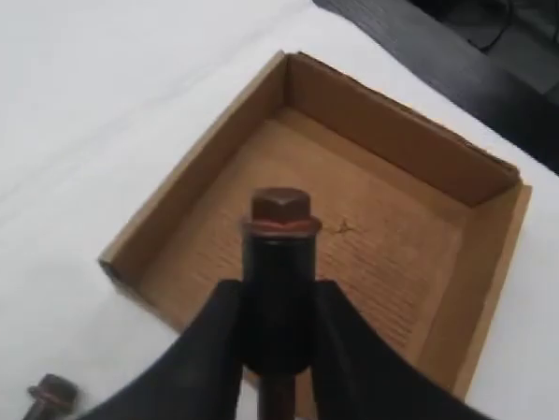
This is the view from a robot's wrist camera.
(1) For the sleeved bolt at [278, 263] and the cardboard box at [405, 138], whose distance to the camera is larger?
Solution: The cardboard box
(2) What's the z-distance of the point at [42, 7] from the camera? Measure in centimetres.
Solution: 28.9cm
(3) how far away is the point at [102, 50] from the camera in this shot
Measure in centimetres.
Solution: 28.1cm
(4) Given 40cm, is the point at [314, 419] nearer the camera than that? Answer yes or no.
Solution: Yes
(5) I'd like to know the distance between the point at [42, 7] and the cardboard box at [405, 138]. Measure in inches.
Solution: 9.5in
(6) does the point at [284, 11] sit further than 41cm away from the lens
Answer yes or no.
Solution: No
